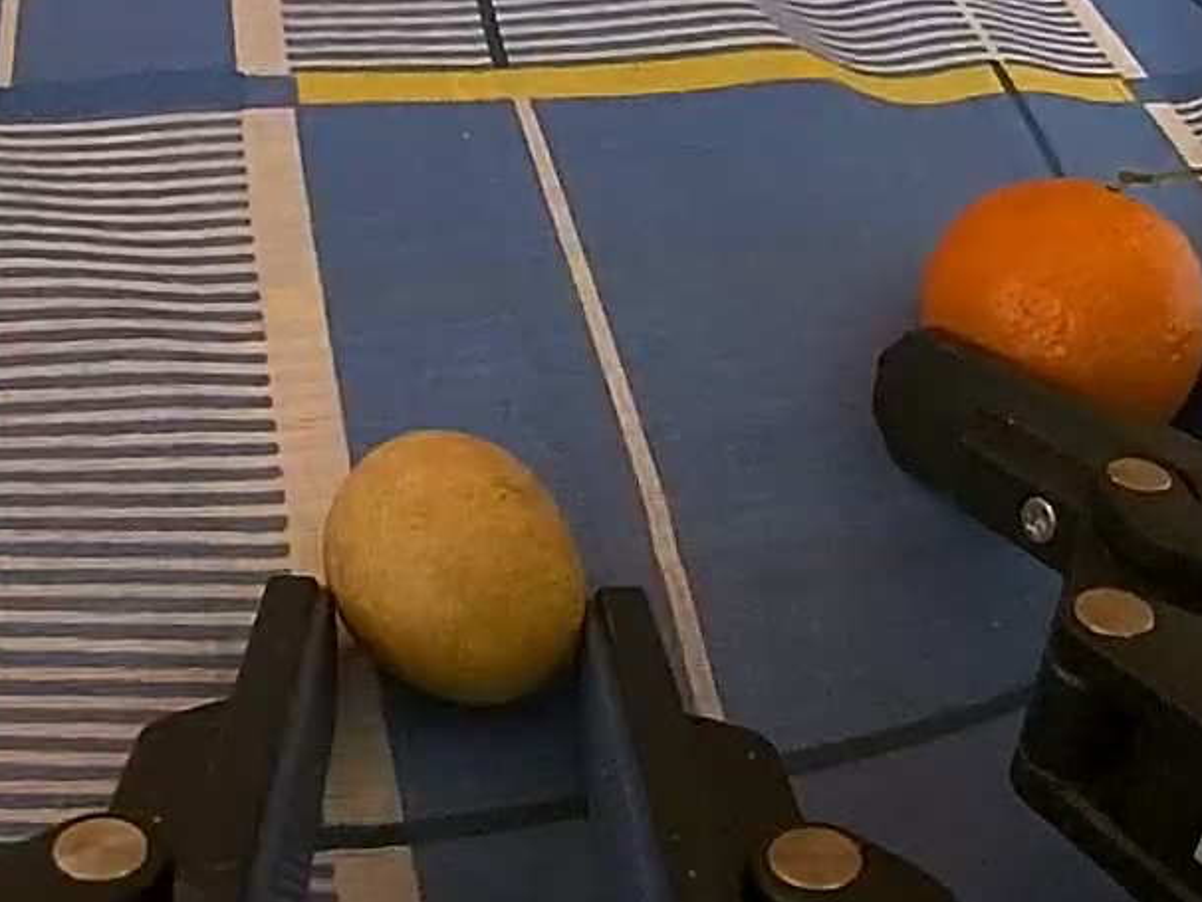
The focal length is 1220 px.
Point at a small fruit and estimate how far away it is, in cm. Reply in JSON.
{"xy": [1080, 284], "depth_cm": 13.6}
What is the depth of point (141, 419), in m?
0.138
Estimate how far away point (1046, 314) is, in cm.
13.7
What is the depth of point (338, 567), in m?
0.118
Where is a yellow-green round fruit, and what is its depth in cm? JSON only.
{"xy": [453, 569], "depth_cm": 11.2}
